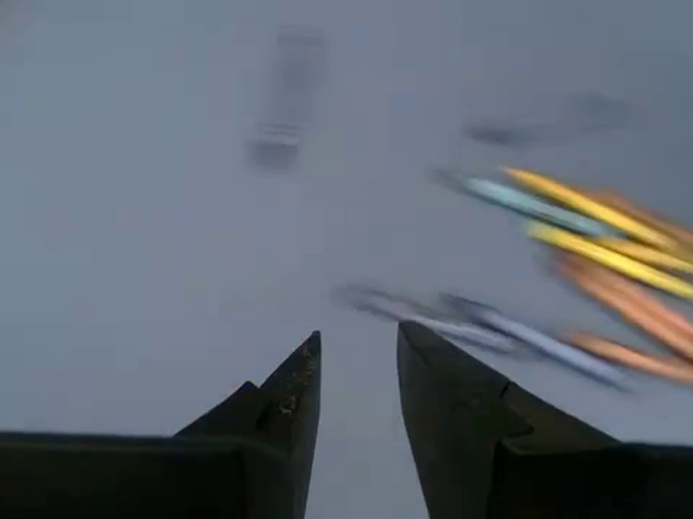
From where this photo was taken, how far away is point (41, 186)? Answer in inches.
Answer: 8.2 in or so.
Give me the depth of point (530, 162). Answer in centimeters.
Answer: Somewhere near 26.7 cm.
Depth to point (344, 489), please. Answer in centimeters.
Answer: It's 19.3 cm away.
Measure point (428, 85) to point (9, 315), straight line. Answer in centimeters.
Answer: Approximately 24.3 cm.
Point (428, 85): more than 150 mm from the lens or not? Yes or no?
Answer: Yes
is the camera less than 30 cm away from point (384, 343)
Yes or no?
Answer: Yes
